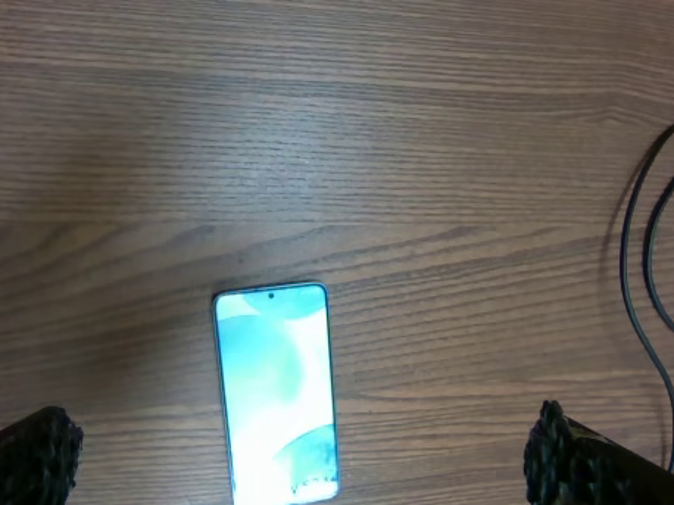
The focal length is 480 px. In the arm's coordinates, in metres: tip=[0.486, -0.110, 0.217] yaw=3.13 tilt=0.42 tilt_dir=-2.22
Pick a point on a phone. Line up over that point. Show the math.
Phone: pixel (270, 318)
Going straight down, the gripper lands at: (219, 277)
Error right in the image ≈ 0.031 m
Error up in the image ≈ -0.027 m
Image right, in the arm's axes = (cos(yaw), sin(yaw)) = (cos(3.13), sin(3.13)) = (-1.000, 0.012)
Image up, in the arm's axes = (-sin(yaw), cos(yaw)) = (-0.012, -1.000)
Move = error right · image right + error up · image up = 0.031 · (-1.000, 0.012) + (-0.027) · (-0.012, -1.000) = (-0.031, 0.027) m
New position = tip + move = (0.486, -0.110) + (-0.031, 0.027) = (0.455, -0.083) m
Distance to move = √((-0.031)² + 0.027²) = 0.041 m
Already lined up (within 0.02 m)? 0.041 ≥ 0.02, so no
